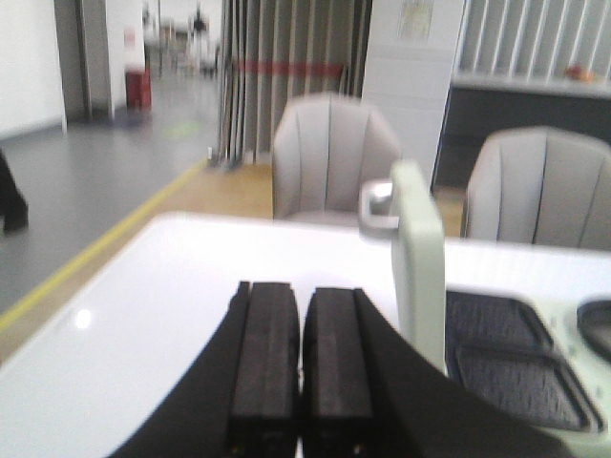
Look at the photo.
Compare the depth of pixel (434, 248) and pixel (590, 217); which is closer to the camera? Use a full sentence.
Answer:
In this photo, of pixel (434, 248) and pixel (590, 217), the one closer to the camera is pixel (434, 248).
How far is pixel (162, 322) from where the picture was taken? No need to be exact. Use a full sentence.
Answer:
From where the picture was taken, pixel (162, 322) is about 64 cm away.
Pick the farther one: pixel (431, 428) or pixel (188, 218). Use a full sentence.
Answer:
Out of pixel (431, 428) and pixel (188, 218), the one further from the camera is pixel (188, 218).
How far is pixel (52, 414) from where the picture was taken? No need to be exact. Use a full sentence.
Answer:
The camera is separated from pixel (52, 414) by 48 cm.
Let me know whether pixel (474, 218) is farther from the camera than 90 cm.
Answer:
Yes.
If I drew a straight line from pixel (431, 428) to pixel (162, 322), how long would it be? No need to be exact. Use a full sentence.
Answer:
Measured point to point, pixel (431, 428) and pixel (162, 322) are 63 cm apart.
